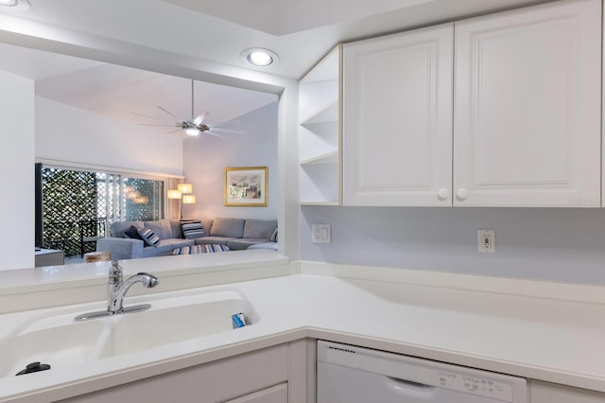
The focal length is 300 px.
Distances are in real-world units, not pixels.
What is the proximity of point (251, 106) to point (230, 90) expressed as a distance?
3.99 ft

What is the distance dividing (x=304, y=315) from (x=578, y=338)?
844mm

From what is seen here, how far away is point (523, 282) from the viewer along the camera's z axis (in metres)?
1.29

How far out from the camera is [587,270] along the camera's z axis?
120 centimetres

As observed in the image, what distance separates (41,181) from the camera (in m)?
4.50

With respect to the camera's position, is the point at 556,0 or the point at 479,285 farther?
the point at 479,285

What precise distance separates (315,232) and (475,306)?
85 centimetres

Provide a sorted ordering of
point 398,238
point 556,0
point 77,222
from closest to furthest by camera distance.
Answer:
1. point 556,0
2. point 398,238
3. point 77,222

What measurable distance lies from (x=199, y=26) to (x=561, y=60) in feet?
4.32

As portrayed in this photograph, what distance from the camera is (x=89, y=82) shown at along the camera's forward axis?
4.05m

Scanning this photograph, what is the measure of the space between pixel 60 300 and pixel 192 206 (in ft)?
21.0

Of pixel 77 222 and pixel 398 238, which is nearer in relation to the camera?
pixel 398 238

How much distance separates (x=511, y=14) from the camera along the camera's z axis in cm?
106

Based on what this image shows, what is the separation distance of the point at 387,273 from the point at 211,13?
4.58ft

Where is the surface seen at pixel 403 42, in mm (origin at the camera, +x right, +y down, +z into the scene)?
(406, -642, 1210)

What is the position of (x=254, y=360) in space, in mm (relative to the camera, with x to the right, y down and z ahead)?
(-146, 487, 918)

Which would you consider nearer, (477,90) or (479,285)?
(477,90)

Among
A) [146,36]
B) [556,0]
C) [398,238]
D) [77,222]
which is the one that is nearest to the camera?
[556,0]

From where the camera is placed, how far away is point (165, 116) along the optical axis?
19.2 ft

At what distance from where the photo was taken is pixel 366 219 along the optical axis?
5.28ft

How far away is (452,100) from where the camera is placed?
1.14 meters

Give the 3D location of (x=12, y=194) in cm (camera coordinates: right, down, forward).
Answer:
(-284, -7, 294)

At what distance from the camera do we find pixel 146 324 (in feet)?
3.95
